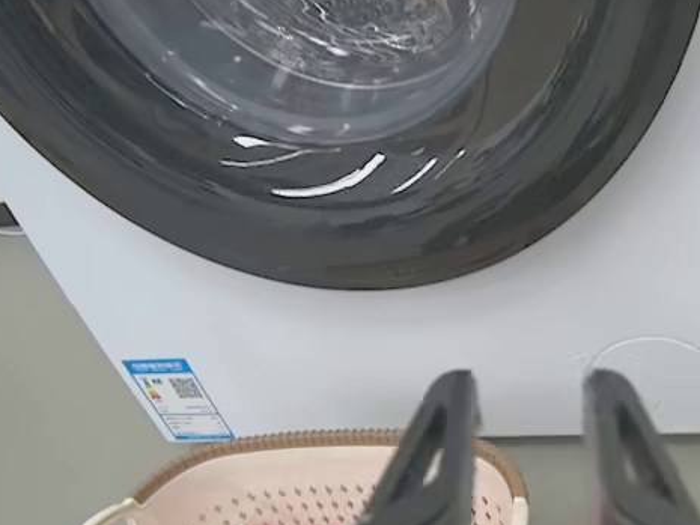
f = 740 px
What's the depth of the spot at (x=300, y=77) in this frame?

approximately 0.540 m

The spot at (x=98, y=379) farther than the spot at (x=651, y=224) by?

approximately 0.497 m

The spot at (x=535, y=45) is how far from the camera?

approximately 0.423 m

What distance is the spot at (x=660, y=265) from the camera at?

approximately 0.511 m

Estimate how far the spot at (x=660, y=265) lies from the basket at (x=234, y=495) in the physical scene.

approximately 0.379 m

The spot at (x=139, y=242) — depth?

approximately 0.667 m

